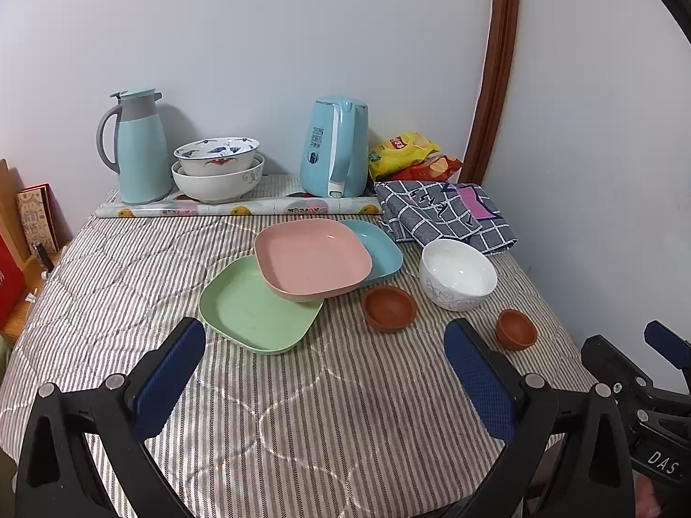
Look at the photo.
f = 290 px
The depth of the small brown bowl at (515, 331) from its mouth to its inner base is 0.019 metres.
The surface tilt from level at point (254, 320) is 4 deg.
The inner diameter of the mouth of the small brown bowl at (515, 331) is 0.064 metres.
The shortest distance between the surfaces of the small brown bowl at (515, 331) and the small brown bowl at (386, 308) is 0.121 metres.
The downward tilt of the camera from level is 40 deg.
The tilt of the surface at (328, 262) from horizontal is 11 deg.
